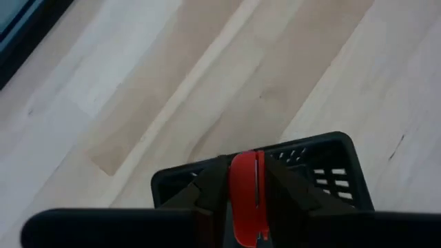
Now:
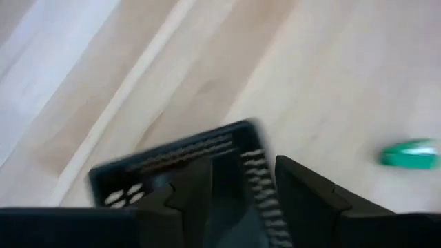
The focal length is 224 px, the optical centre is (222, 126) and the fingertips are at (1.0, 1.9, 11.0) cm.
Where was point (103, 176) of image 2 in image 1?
[166, 179]
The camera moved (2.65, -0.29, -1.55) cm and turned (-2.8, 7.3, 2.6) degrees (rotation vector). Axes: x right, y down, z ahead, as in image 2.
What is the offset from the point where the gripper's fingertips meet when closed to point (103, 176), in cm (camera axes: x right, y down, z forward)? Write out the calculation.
In image 1: (166, 179)
Lens distortion: small
Corrected for the turn = (166, 179) rotated by (2.8, -7.3, -2.6) degrees = (138, 173)
Parallax in x = 138 - 103 = 35 px
Pixels from centre = 138 - 222 = -84 px
Depth = (focal length * move right - pixels from centre * move ahead) / parallax = (224 * 2.65 - (-84) * (-1.55)) / 35 = (593.6 - 130.2) / 35 = 463.4 / 35 = 13.2 cm
Right of the camera = (x - centre x) * depth / focal length = (103 - 222) * 13.2 / 224 = -7.0 cm
Down from the camera = (y - centre y) * depth / focal length = (176 - 126) * 13.2 / 224 = 2.9 cm
From the fingertips = (right, down, depth) - fingertips = (-7.0, 2.9, 13.2) - (1.0, 1.9, 11.0) = (-8.0, 1.0, 2.2) cm
Is that point where the fingertips would close? no
